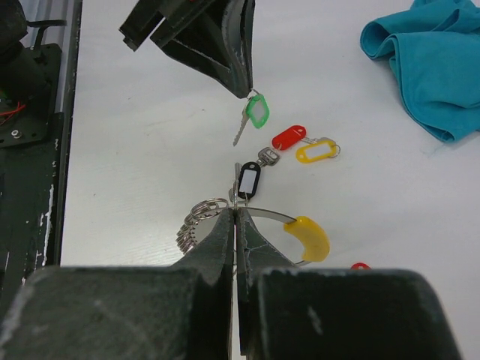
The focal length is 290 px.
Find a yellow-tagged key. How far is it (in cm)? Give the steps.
Pixel: (324, 149)
Opposite edges: (296, 156), (337, 146)
Size in pixels = √((337 - 296)² + (156 - 146)²) = 42 px
Real size ≈ 5.0 cm
Distance from the camera = focal length · real size / size in pixels = 290 · 5.0 / 42 = 34.5 cm
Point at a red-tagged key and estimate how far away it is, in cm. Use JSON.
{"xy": [295, 133], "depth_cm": 35.8}
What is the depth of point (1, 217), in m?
0.318
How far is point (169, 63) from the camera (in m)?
0.436
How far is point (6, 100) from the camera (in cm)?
38.7
